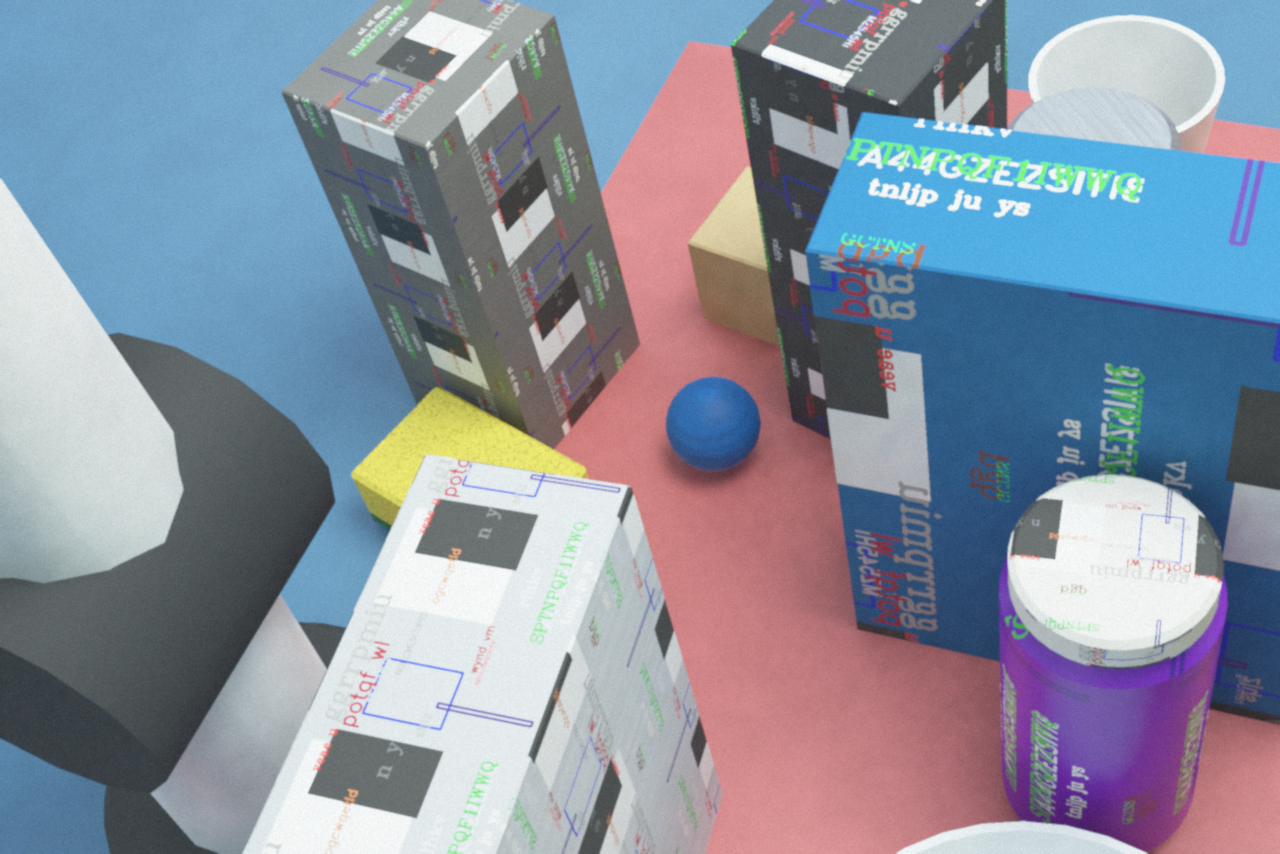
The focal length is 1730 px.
**Question:** What is the distance between the camera and the ball @ (713, 424)? Roughly is fine. Write numbers in words.
**Answer:** Twenty-eight inches.

**Question:** The jar @ (1108, 657) — depth? Roughly is fine. Write numbers in words.
**Answer:** Twenty inches.

**Question:** Please tell me the depth of the box @ (471, 205) as seen from the camera. Roughly is fine. Write numbers in words.
**Answer:** Twenty-five inches.

